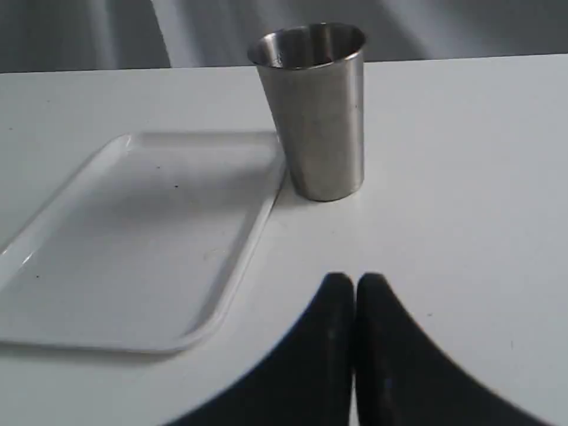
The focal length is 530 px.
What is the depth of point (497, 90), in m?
0.582
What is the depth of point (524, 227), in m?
0.393
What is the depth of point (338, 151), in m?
0.409
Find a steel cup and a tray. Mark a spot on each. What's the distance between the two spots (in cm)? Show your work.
Steel cup: at (317, 112), depth ≈ 38.3 cm
Tray: at (130, 236), depth ≈ 42.1 cm
Difference across the image ≈ 17.7 cm
Depth difference = 42.1 - 38.3 = 3.8 cm
Straight-line distance = √(difference across the image² + depth difference²) = √(17.7² + 3.8²) = 18.1 cm
